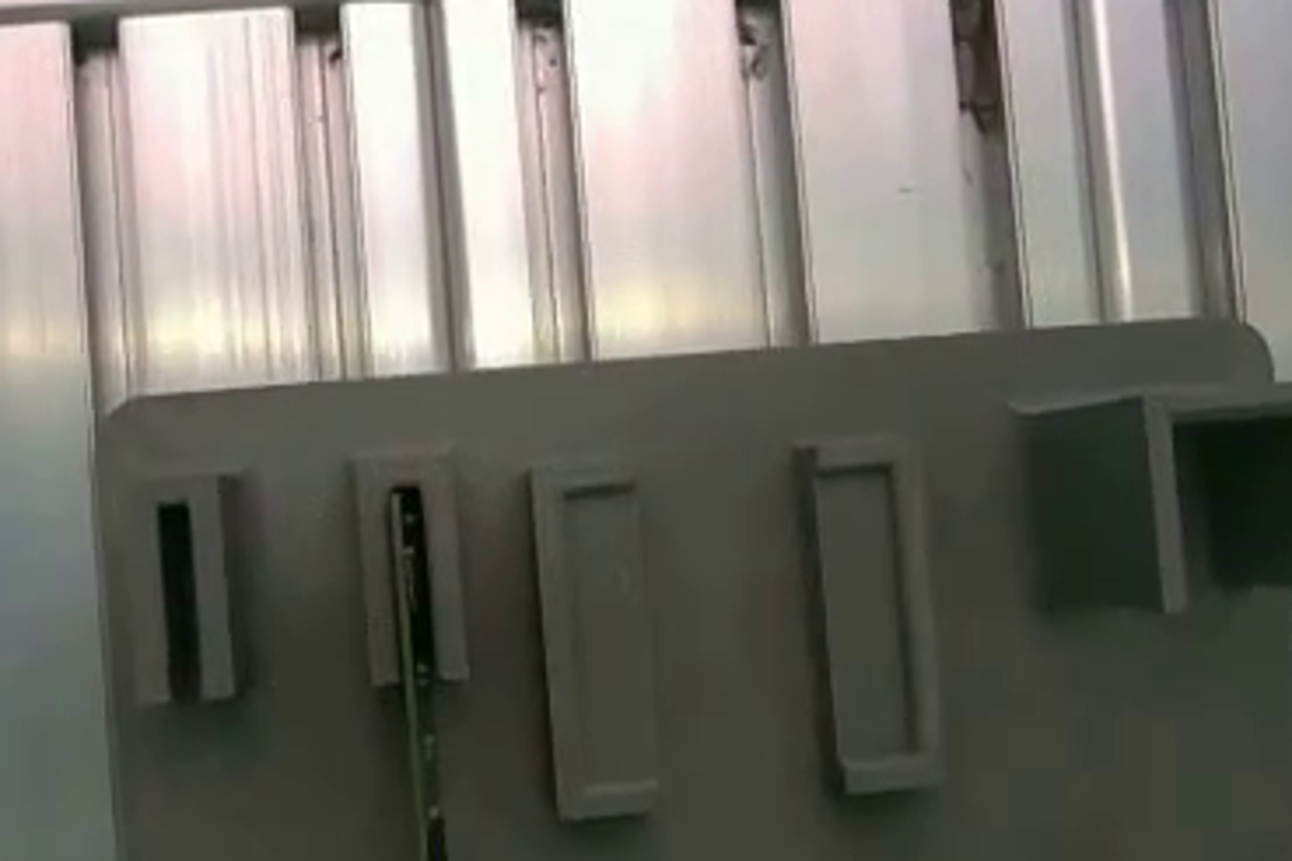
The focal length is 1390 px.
I need the width of the grey rectangular holder seen at column 593, row 579.
1.8cm
how big is the grey rectangular holder seen at column 593, row 579 lengthwise
5.6cm
